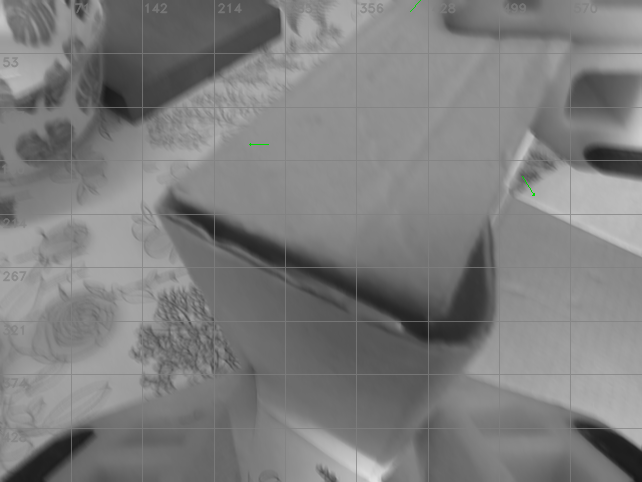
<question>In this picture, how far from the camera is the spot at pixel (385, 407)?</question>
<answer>64 mm.</answer>
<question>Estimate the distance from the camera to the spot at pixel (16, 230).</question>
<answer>163 mm.</answer>
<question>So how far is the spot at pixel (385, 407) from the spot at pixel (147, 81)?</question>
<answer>199 mm.</answer>
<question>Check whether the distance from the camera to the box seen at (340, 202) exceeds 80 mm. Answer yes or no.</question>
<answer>No.</answer>
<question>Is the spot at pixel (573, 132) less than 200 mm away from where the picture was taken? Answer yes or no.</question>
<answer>Yes.</answer>
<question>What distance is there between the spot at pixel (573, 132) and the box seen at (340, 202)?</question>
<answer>54 mm.</answer>
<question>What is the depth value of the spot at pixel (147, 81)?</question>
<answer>198 mm.</answer>
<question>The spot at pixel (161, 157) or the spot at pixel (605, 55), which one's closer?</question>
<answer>The spot at pixel (605, 55).</answer>
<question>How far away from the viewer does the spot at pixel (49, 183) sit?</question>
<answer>179 mm.</answer>
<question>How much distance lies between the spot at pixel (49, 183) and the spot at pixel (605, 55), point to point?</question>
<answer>208 mm.</answer>
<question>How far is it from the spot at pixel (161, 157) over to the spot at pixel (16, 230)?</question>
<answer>68 mm.</answer>
